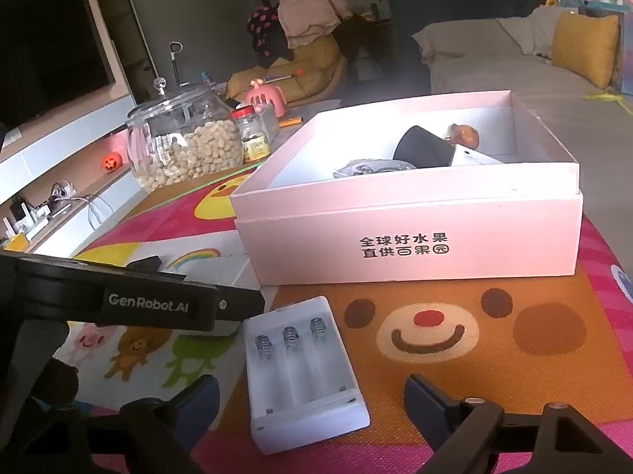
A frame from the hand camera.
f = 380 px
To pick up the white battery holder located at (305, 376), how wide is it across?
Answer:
Approx. 4.3 cm
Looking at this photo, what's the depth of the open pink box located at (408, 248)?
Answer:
Approx. 20.5 cm
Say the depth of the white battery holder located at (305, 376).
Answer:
Approx. 14.9 cm
